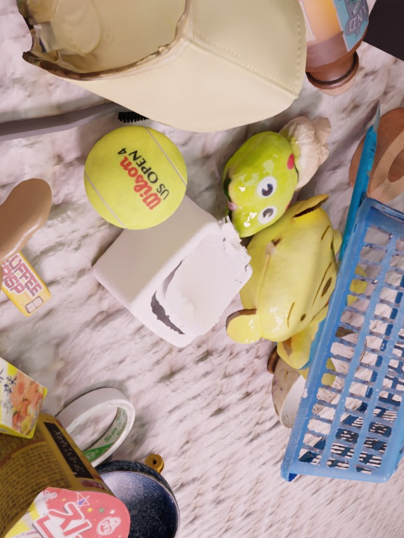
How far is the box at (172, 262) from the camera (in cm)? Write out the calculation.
Edges: (227, 220), (139, 321)
Physical size across the line of sight ≈ 10.3 cm
Size in the image = √((227 − 139)² + (321 − 220)²) = 134 px
Focal length ≈ 690 px
Depth = focal length × physical size ÷ size in the image = 690 × 10.3 ÷ 134 = 53.0 cm
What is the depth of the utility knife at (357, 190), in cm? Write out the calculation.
Edges: (377, 102), (347, 245)
Physical size across the line of sight ≈ 13.3 cm
Size in the image = √((377 − 347)² + (245 − 102)²) = 146 px
Depth = focal length × physical size ÷ size in the image = 690 × 13.3 ÷ 146 = 62.9 cm
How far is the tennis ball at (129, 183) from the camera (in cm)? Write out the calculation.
Edges: (135, 125), (135, 229)
Physical size across the line of sight ≈ 6.6 cm
Size in the image = 229 − 125 = 104 px
Depth = focal length × physical size ÷ size in the image = 690 × 6.6 ÷ 104 = 43.8 cm
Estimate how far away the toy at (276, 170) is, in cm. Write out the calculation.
Edges: (327, 118), (237, 232)
Physical size across the line of sight ≈ 11.8 cm
Size in the image = √((327 − 237)² + (232 − 118)²) = 145 px
Depth = focal length × physical size ÷ size in the image = 690 × 11.8 ÷ 145 = 56.2 cm
